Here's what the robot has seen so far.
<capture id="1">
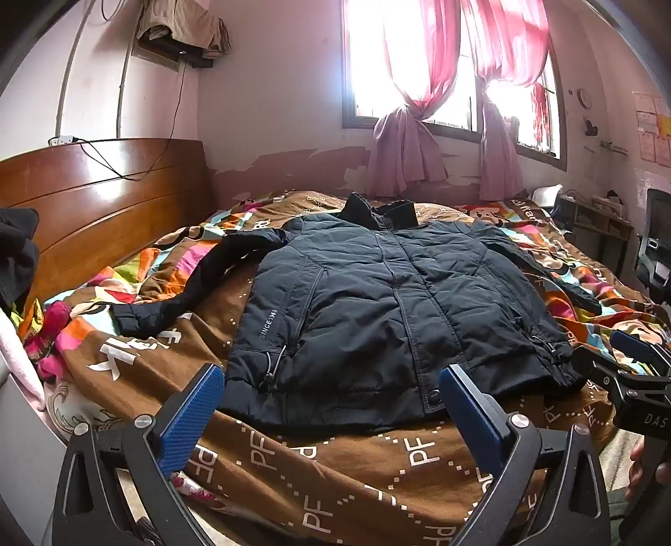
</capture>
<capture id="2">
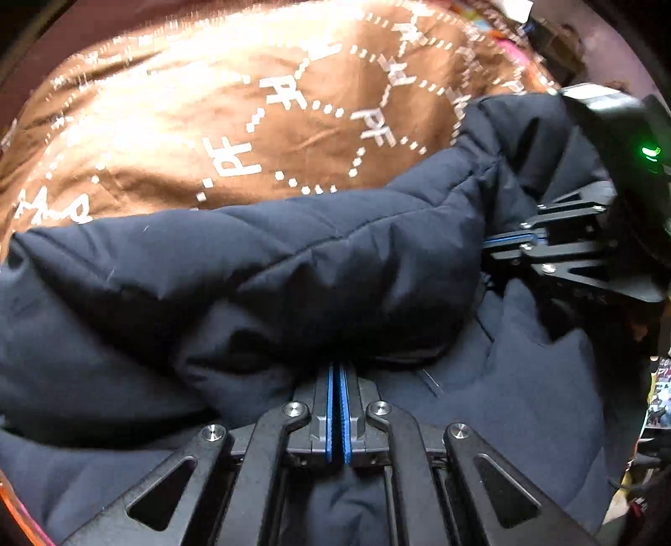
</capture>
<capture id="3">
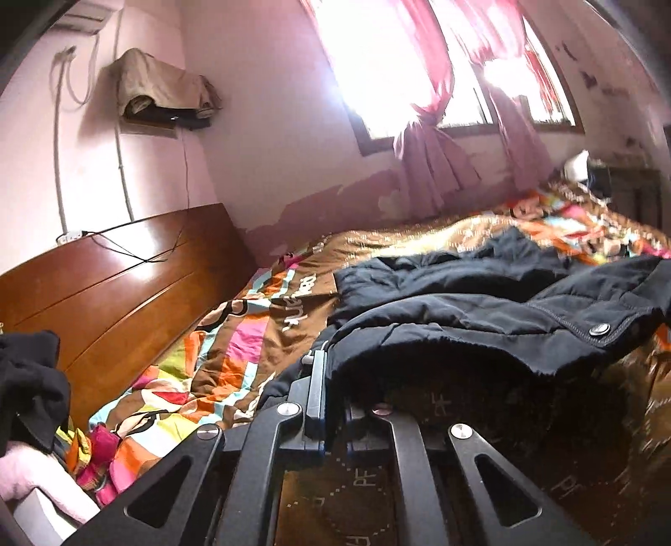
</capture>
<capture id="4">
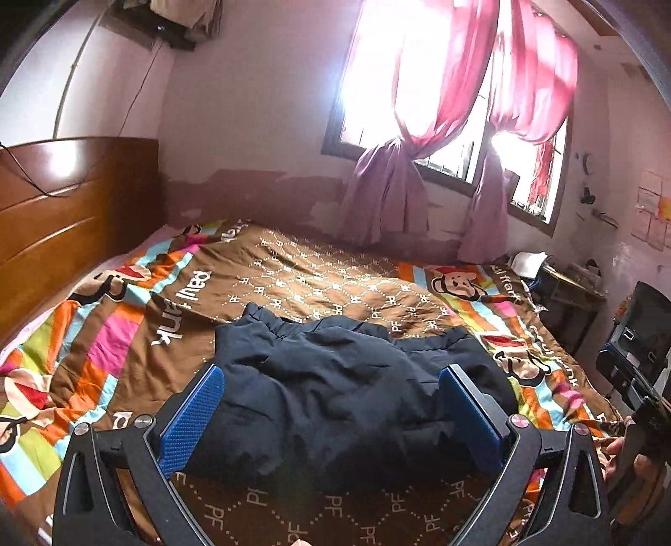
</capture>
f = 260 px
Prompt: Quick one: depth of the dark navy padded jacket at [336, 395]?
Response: 0.293 m

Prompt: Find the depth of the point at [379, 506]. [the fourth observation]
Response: 0.255 m

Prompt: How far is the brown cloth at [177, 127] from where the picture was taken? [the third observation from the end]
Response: 0.116 m

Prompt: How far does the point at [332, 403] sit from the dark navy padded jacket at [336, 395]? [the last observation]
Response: 0.012 m

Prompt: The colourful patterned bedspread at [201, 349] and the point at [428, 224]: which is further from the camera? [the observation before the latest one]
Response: The point at [428, 224]

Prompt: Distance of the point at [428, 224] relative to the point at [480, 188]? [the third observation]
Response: 0.462 m

